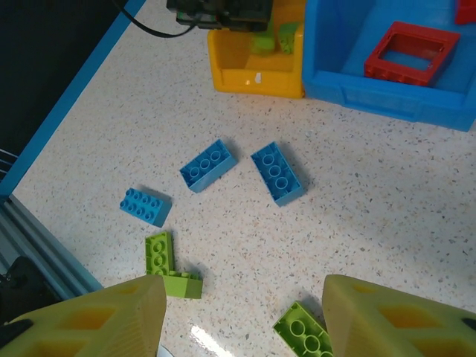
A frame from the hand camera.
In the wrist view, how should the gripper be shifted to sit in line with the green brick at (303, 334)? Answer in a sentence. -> Shift it 5.2 centimetres to the right and 14.9 centimetres down.
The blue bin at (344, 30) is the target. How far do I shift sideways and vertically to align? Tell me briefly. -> Just 11.1 centimetres to the right and 8.1 centimetres up.
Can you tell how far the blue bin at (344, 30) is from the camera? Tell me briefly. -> 31.1 centimetres or so.
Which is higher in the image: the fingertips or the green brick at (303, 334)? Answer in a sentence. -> In the image, the fingertips appear higher than the green brick at (303, 334).
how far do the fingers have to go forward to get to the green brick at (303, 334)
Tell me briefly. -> 9.2 centimetres forward.
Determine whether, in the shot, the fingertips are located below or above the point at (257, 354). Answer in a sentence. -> In the shot, the fingertips are above the point at (257, 354).
